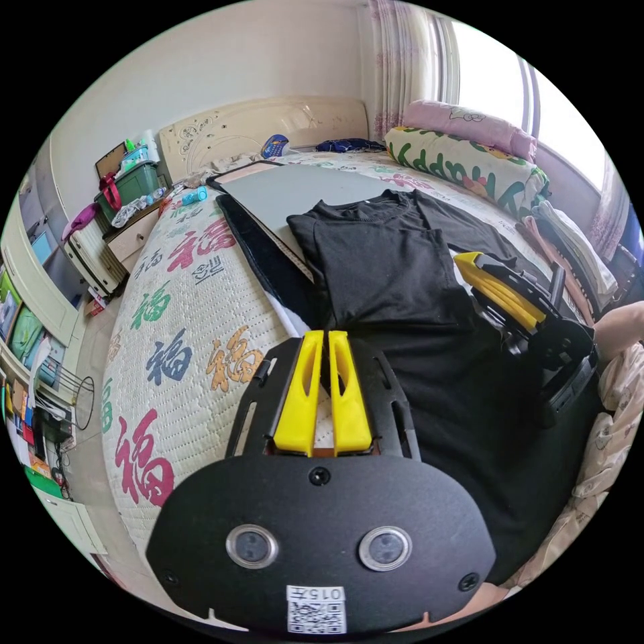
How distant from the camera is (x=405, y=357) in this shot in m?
0.206

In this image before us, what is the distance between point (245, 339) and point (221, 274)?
17.9 centimetres

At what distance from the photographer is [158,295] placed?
33.3 centimetres

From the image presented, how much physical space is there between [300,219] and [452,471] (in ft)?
1.561

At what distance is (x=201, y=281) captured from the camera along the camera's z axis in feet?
1.080

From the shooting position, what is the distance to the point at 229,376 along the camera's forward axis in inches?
8.52

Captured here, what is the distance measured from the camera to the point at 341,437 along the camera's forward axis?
0.203 feet

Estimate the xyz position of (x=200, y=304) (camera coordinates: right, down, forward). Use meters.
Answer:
(-0.222, -0.042, 0.293)

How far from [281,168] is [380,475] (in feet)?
4.677

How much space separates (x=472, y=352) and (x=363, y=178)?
32.39 inches

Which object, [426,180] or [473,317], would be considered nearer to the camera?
[473,317]

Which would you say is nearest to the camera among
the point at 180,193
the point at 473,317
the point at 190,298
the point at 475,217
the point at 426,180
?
the point at 473,317

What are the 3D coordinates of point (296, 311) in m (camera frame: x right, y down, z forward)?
(-0.038, -0.023, 0.255)

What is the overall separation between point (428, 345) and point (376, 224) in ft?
0.943

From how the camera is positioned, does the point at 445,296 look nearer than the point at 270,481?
No

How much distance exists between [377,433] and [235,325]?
9.81 inches

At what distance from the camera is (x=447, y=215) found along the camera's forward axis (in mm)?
411

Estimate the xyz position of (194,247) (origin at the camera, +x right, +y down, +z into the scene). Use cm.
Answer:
(-37.2, -23.0, 43.4)

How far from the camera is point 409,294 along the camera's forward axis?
0.253 m

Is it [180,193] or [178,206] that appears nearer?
[178,206]

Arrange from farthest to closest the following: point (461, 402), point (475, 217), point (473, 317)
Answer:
point (475, 217) → point (473, 317) → point (461, 402)

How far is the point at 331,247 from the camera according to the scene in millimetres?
315

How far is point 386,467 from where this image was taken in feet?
0.153
